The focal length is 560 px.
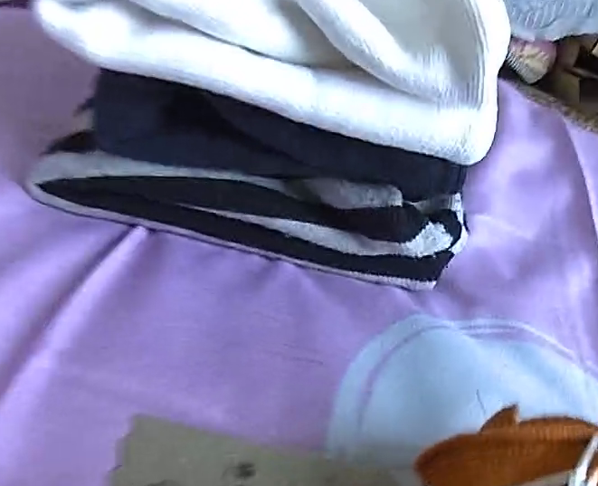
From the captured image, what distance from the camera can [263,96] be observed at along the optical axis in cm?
18.4

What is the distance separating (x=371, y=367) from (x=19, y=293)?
0.138 m

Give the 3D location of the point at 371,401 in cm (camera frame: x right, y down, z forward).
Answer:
(2.5, 5.5, 18.6)

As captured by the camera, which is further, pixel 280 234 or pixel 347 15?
pixel 280 234

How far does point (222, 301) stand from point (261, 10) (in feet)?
0.358

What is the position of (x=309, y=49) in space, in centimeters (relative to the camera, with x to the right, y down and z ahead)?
(0.2, -6.6, 18.1)

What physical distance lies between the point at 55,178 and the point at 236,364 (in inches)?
5.05

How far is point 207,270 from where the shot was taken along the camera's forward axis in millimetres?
232

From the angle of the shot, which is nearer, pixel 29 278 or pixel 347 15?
pixel 347 15

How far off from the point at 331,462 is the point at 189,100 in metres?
0.147

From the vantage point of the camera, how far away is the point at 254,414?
17.2cm

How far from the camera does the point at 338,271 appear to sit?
24.8 cm

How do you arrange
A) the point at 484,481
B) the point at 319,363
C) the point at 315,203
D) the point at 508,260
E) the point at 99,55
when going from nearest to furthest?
the point at 484,481 < the point at 99,55 < the point at 319,363 < the point at 315,203 < the point at 508,260

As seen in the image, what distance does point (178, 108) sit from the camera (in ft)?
0.716

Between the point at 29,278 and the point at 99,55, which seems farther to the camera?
the point at 29,278

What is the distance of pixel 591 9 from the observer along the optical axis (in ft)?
1.486

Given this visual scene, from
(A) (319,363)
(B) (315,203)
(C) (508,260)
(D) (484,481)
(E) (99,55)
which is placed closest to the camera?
(D) (484,481)

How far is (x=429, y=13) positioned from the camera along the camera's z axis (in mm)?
176

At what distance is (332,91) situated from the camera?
0.605ft

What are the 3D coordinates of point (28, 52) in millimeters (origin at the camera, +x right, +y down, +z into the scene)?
(-191, -139, 341)

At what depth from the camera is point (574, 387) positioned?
0.701 feet

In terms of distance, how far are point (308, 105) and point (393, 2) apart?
47 millimetres

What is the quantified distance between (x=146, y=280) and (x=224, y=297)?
1.30 inches
